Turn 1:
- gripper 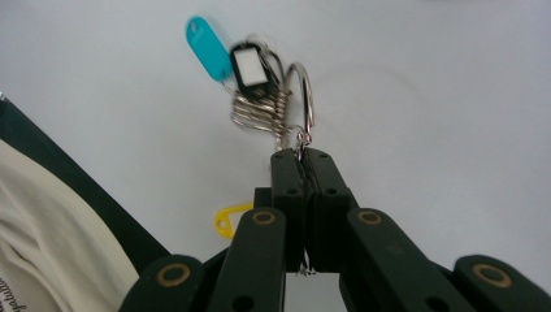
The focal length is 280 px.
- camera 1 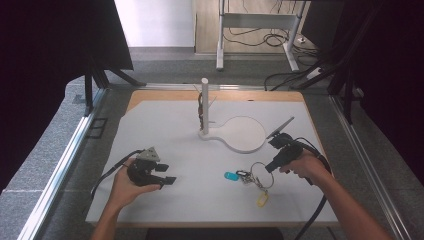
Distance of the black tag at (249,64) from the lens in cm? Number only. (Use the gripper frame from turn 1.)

17.8

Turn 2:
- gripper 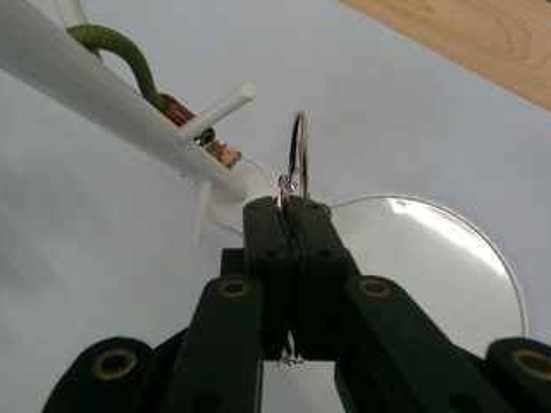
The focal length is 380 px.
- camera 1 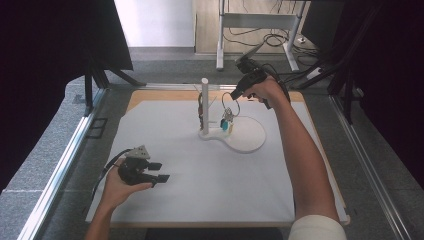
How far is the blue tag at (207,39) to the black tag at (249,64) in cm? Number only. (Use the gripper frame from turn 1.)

3.8

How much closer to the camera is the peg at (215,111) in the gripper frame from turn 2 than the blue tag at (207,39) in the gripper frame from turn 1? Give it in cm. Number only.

3.4

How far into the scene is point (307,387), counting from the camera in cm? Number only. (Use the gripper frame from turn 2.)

26.9

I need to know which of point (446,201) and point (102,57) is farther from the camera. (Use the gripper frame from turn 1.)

point (102,57)

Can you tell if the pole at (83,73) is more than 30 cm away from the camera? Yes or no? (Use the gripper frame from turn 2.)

no

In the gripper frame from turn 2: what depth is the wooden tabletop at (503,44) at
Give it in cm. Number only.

31.4

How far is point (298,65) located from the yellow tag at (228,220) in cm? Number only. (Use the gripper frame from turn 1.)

11.8

